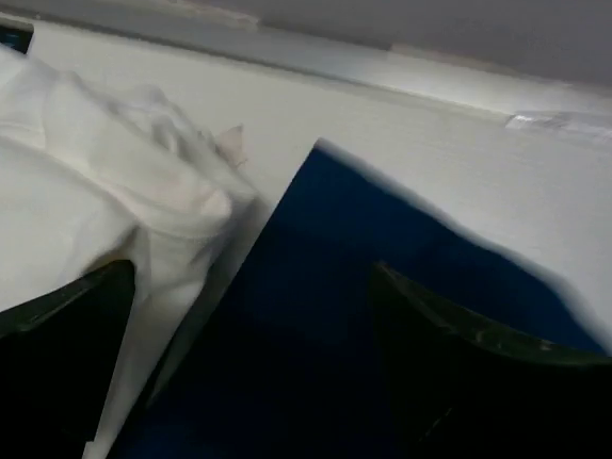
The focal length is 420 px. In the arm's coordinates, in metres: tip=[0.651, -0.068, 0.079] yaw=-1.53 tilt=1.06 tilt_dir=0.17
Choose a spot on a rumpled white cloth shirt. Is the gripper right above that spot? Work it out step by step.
Rumpled white cloth shirt: pixel (36, 198)
Going straight down, the gripper lands at: (274, 276)
Offset right in the picture ≈ -0.083 m
Offset up in the picture ≈ 0.028 m
Picture right, in the arm's axes = (cos(yaw), sin(yaw)) = (cos(-1.53), sin(-1.53)) = (0.041, -0.999)
Picture up, in the arm's axes = (-sin(yaw), cos(yaw)) = (0.999, 0.041)
Move = offset right · picture right + offset up · picture up = -0.083 · (0.041, -0.999) + 0.028 · (0.999, 0.041) = (0.025, 0.084) m
New position = tip + move = (0.651, -0.068) + (0.025, 0.084) = (0.676, 0.016) m
Length of the move = √(0.025² + 0.084²) = 0.088 m
Lined up (within 0.02 m)? 0.088 ≥ 0.02, so no
